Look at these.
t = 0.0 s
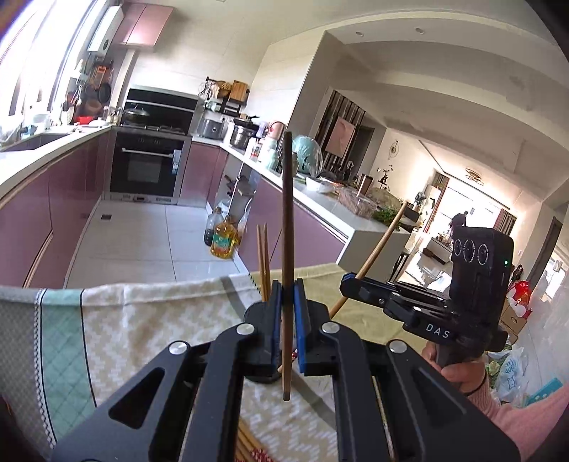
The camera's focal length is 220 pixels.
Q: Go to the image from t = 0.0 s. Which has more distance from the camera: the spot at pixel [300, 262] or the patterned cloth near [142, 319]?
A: Of the pair the patterned cloth near [142, 319] and the spot at pixel [300, 262], the one farther out is the spot at pixel [300, 262].
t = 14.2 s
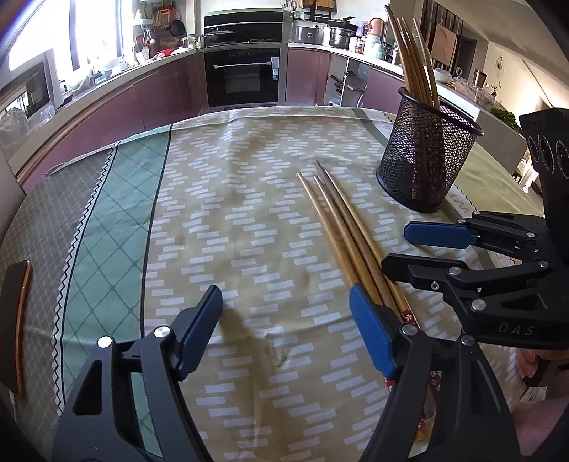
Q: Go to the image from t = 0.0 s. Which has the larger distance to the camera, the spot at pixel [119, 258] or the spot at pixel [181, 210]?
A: Given the spot at pixel [119, 258] and the spot at pixel [181, 210], the farther one from the lens is the spot at pixel [181, 210].
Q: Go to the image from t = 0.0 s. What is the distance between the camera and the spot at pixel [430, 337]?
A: The camera sees the spot at pixel [430, 337] at a depth of 12 cm.
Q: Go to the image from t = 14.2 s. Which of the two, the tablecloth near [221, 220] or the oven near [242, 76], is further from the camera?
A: Comparing how far the tablecloth near [221, 220] and the oven near [242, 76] are from the camera, the farther is the oven.
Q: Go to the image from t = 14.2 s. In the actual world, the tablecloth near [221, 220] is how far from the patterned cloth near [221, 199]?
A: The estimated distance from the patterned cloth near [221, 199] to the tablecloth near [221, 220] is 2 cm.
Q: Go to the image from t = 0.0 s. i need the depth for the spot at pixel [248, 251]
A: The spot at pixel [248, 251] appears at a camera distance of 155 cm.
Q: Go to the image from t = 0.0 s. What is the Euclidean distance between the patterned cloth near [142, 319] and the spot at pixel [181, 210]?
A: The actual distance between the patterned cloth near [142, 319] and the spot at pixel [181, 210] is close to 216 cm.
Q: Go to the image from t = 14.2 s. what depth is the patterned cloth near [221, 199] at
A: The patterned cloth near [221, 199] is at a depth of 17 cm.
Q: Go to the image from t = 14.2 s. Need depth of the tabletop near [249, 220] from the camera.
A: Looking through the camera, the tabletop near [249, 220] is about 16 cm away.
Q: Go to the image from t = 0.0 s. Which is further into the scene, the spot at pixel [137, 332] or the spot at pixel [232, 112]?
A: Of the spot at pixel [137, 332] and the spot at pixel [232, 112], the more remote from the camera is the spot at pixel [232, 112].
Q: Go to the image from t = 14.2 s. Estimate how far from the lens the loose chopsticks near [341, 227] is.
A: The depth of the loose chopsticks near [341, 227] is 16 cm.
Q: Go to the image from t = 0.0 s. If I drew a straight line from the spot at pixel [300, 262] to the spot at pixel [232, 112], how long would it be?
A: Straight-line distance, the spot at pixel [300, 262] to the spot at pixel [232, 112]: 232 cm.
